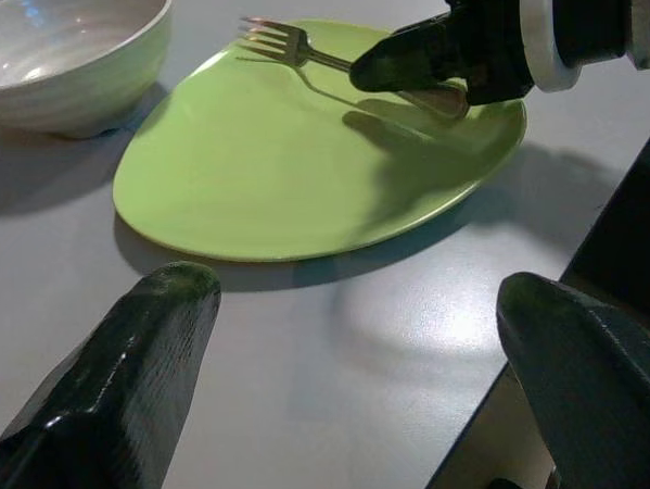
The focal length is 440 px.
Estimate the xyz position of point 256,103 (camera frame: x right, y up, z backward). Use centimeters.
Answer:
(-4.2, 8.6, -27.0)

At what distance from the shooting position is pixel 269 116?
262 millimetres

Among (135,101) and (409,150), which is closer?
(409,150)

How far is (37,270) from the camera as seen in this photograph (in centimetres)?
20.9

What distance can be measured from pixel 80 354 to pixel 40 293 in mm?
166

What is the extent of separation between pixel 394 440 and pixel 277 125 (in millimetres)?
182

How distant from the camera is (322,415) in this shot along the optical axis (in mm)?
150

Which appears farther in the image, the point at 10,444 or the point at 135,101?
the point at 135,101

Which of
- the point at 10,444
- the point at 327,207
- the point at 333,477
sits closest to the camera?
the point at 10,444

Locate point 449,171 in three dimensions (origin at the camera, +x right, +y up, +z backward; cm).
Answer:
(5.9, 3.4, -20.9)

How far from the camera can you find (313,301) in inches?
7.02

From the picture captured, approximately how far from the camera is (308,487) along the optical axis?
13.6cm

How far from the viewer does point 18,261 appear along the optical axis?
0.214 meters

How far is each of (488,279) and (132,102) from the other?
0.788ft

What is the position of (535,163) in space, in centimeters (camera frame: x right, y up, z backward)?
(9.7, 3.7, -20.4)

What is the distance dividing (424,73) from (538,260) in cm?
10.8

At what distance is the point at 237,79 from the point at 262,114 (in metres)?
0.040

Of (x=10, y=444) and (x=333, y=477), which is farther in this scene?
(x=333, y=477)

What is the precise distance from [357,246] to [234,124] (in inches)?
4.86

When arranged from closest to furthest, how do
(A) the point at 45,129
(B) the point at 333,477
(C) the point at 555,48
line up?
(B) the point at 333,477, (C) the point at 555,48, (A) the point at 45,129

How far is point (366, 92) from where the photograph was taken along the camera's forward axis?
0.264 m

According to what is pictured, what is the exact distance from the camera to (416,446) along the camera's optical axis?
0.461ft

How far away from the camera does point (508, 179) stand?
201mm
